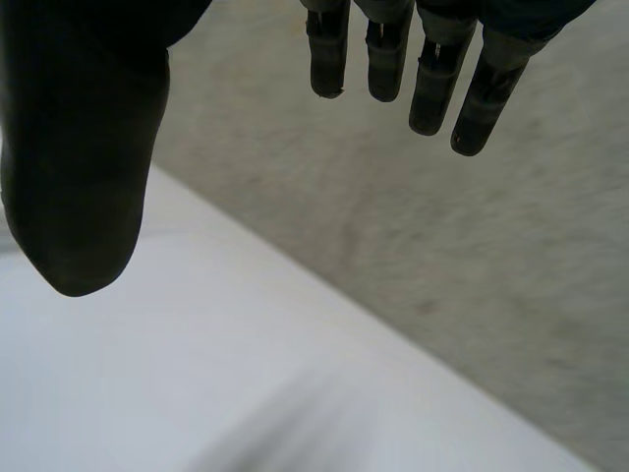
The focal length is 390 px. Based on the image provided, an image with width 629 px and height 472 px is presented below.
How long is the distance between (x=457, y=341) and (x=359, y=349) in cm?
18.2

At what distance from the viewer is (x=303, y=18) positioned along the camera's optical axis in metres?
0.73

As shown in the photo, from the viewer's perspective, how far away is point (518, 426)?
59.1 centimetres

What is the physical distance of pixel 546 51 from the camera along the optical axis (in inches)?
21.83

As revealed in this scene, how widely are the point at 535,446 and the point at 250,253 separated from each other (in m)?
0.55

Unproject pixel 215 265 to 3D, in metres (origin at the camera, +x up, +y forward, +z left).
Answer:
(-0.053, 0.623, 0.153)

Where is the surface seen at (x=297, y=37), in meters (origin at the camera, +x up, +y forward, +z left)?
(0.373, 0.739, 0.026)

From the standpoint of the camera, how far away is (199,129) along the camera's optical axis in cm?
86.8

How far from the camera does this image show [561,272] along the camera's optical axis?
0.57m

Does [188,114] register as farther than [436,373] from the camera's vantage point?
Yes

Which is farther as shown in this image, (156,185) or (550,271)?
(156,185)

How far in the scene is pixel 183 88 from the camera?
879 mm

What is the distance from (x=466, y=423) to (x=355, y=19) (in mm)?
677

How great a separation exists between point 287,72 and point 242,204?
281 mm

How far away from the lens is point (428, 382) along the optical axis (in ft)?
1.93

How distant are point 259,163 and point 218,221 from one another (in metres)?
0.15

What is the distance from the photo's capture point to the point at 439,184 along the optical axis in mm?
641

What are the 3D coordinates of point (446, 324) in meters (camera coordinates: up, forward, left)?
(-0.155, 0.655, -0.230)

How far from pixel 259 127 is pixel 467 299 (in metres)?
0.51

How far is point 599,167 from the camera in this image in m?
0.54
